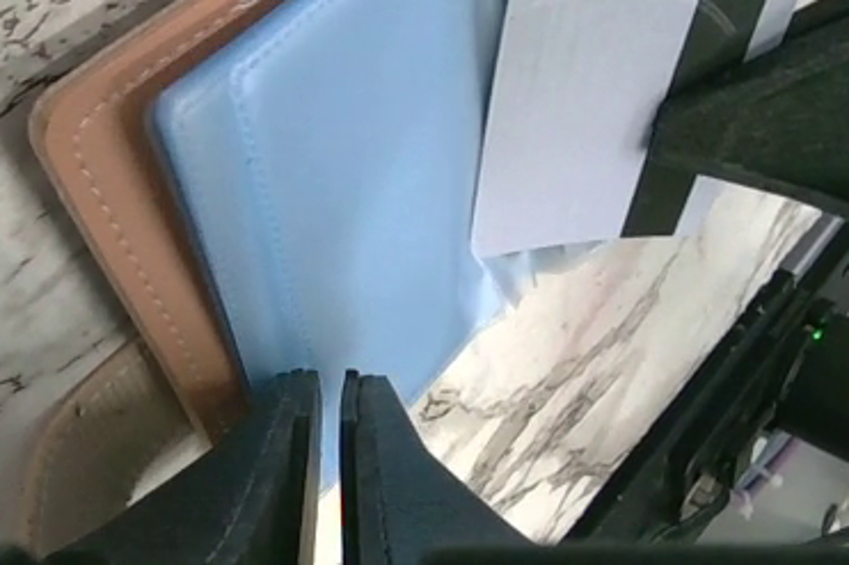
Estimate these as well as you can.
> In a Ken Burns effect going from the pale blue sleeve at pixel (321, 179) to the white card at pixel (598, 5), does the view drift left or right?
right
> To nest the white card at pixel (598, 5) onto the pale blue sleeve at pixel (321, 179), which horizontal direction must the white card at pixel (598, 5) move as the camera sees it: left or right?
left
